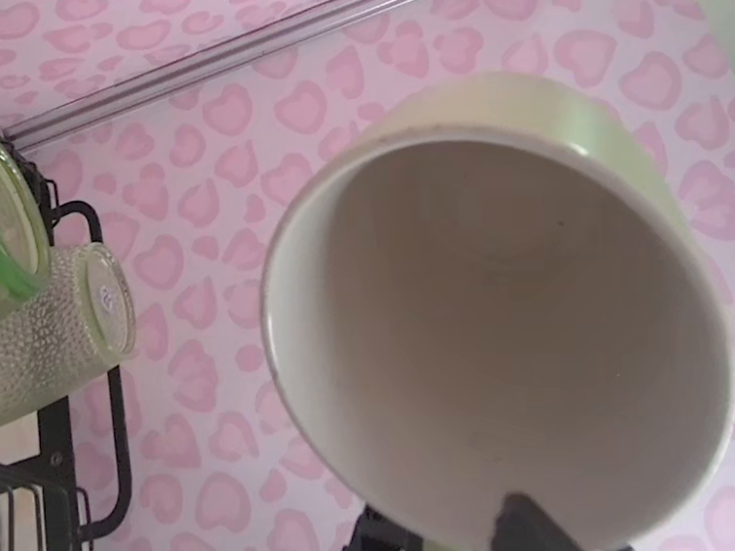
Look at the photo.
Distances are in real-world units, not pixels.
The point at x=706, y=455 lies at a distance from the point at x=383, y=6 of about 0.831 metres.
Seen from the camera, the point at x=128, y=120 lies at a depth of 0.883 metres.
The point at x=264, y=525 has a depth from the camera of 0.868 metres.
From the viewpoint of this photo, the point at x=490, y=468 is 0.163 metres away.
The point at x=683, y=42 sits 0.894 metres from the camera.
